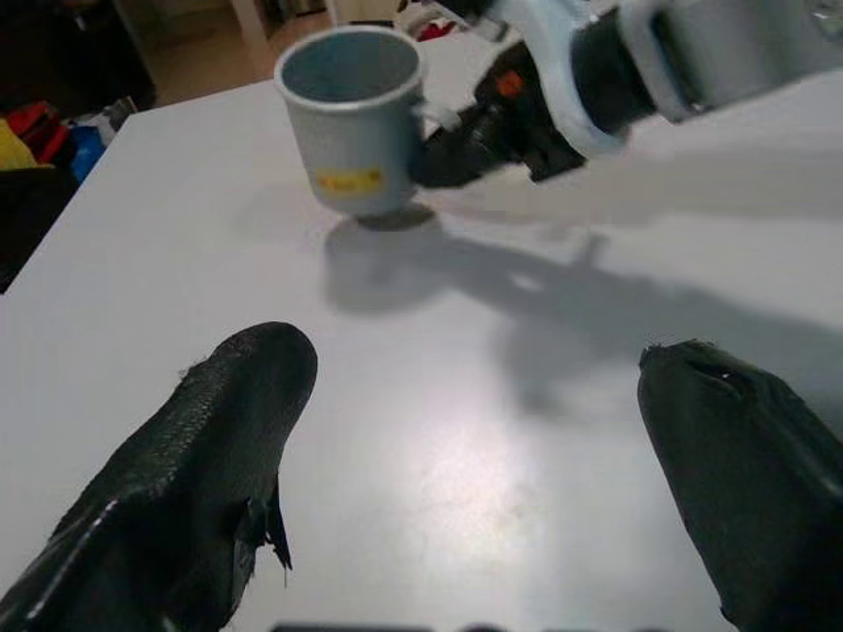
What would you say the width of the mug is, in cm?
7.6
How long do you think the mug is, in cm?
10.8
